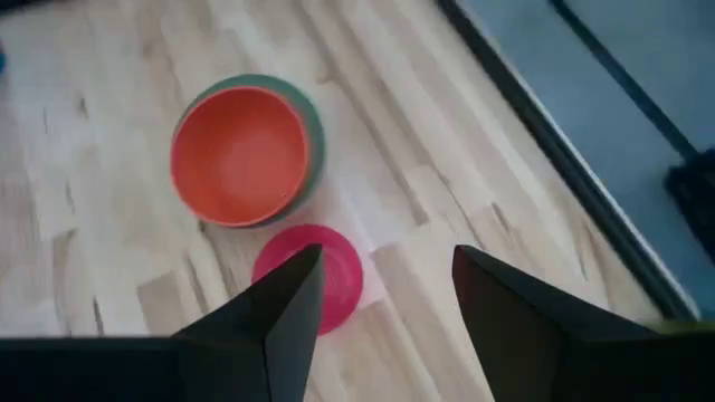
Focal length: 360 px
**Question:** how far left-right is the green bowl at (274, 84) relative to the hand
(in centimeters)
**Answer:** 10.0 to the left

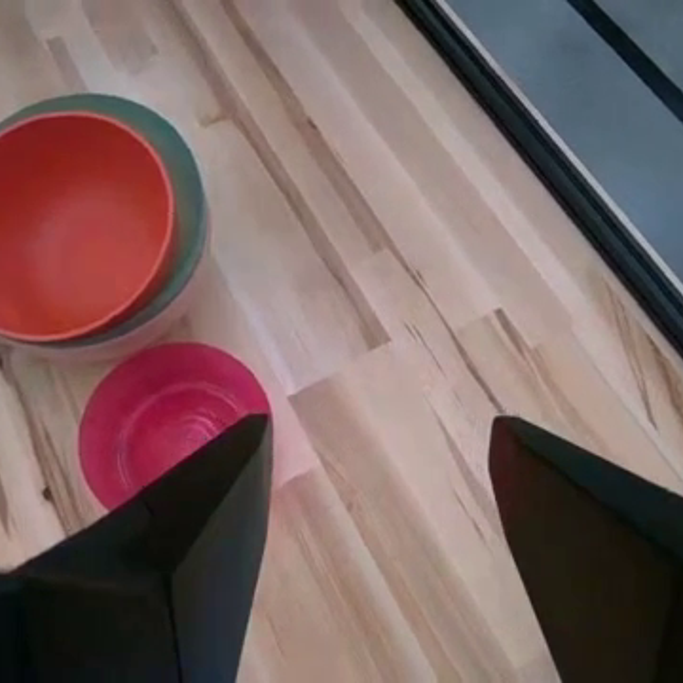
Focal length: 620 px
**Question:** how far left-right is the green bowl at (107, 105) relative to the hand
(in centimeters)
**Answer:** 15.5 to the left

